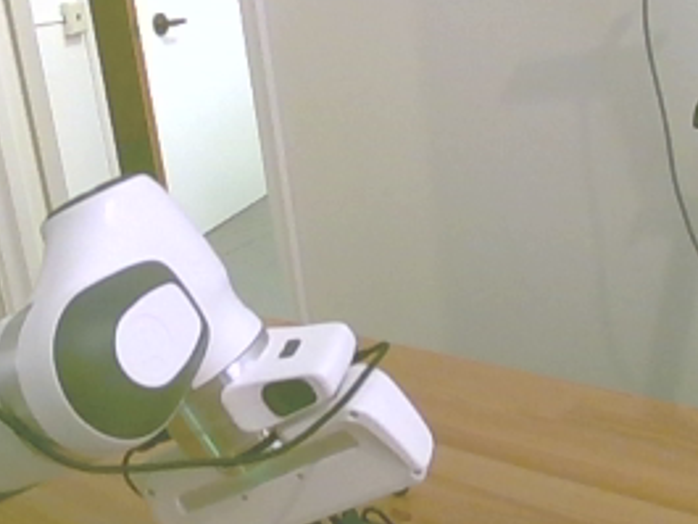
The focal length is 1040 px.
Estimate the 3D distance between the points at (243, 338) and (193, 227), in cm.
7.4
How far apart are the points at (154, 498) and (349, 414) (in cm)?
16.3
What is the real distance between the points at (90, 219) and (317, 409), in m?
0.174
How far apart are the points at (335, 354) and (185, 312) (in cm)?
10.0
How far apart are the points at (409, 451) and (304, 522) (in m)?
0.102
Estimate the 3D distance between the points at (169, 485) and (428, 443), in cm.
17.5
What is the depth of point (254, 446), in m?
0.640
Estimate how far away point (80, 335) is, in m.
0.525
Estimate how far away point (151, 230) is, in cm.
60.5
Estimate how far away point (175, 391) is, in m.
0.550
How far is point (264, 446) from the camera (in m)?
0.638
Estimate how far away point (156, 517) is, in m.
0.692
